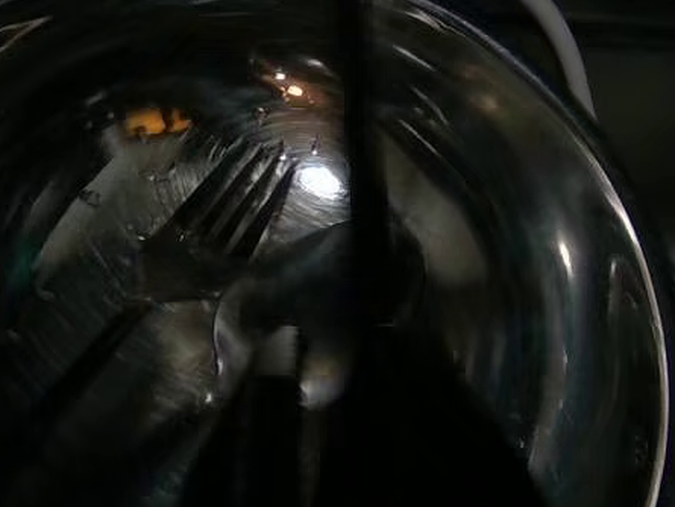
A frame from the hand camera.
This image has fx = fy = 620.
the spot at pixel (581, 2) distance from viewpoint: 12.7 inches
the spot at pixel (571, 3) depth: 12.6 inches
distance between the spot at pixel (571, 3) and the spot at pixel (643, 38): 1.8 inches
